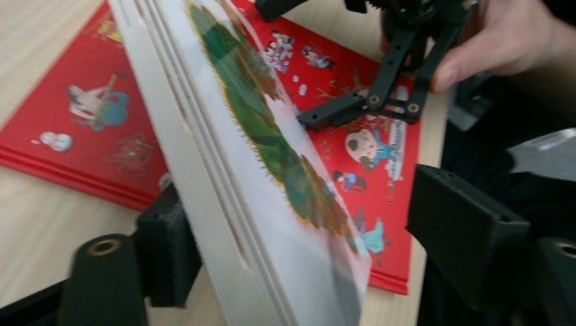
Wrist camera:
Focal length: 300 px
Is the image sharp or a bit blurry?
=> The image is a bit blurry.
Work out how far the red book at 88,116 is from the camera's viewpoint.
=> ~16.2 cm
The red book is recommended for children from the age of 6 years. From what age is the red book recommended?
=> 6 years
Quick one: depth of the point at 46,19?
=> ~18.5 cm
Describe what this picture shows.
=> A white book with a green caterpillar-like picture on its cover is tilted above a red illustrated book on a light wooden table, with black gripper parts and a person's hand nearby.
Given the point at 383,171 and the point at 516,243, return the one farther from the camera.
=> the point at 383,171
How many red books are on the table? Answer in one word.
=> One
